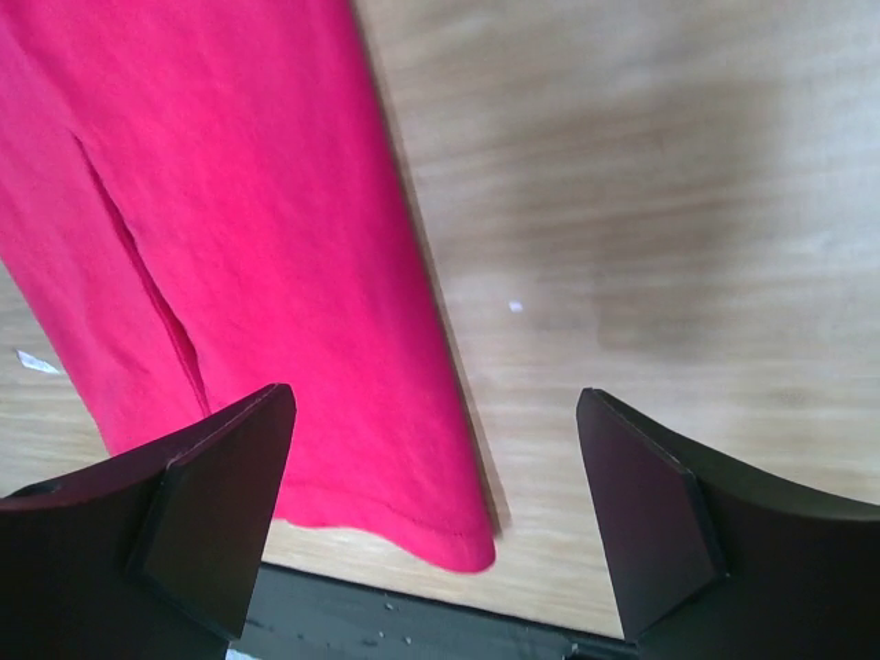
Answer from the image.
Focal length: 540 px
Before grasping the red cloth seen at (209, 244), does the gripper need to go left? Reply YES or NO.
YES.
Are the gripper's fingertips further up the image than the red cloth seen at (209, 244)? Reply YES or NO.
NO.
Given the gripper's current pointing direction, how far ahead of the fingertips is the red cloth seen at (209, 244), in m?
0.074 metres.
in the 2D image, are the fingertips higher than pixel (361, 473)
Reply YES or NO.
YES.
